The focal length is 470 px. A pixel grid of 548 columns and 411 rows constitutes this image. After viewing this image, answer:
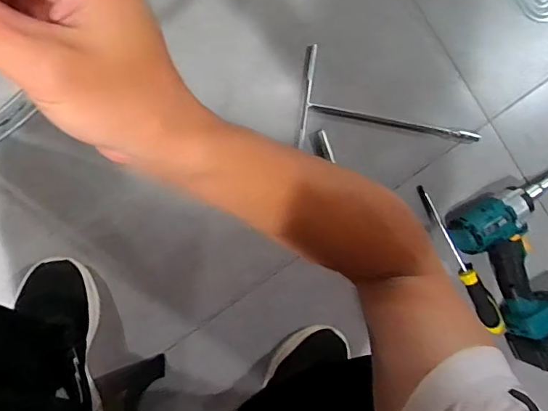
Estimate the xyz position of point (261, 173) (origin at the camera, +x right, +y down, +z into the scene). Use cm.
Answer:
(-0.7, -1.7, 24.6)

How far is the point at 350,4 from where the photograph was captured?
2.203 feet

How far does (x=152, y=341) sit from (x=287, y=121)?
0.362 m

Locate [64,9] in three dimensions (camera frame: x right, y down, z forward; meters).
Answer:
(-0.076, -0.071, 0.166)

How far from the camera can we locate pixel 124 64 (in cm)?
17.3

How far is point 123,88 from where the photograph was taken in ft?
0.579

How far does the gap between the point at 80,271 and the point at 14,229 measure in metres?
0.110

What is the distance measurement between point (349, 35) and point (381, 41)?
49 mm

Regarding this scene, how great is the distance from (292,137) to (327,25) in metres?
0.174

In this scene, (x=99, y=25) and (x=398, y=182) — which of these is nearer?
(x=99, y=25)

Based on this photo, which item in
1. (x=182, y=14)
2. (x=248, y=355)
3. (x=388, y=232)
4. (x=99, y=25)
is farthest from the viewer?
(x=248, y=355)

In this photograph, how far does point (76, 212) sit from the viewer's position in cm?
64.7

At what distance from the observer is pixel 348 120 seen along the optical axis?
678 millimetres

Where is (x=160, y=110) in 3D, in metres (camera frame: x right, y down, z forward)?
(-0.046, -0.038, 0.187)

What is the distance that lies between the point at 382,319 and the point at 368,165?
0.401 metres

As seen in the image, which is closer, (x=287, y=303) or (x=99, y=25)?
(x=99, y=25)

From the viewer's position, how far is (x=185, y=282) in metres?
0.679

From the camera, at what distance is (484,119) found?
707 mm

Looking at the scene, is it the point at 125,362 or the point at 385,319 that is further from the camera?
the point at 125,362

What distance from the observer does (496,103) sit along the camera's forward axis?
76.2 cm

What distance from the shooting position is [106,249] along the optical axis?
2.148 feet

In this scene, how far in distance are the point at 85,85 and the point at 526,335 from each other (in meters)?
0.702

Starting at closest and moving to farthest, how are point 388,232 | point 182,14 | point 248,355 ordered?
point 388,232
point 182,14
point 248,355
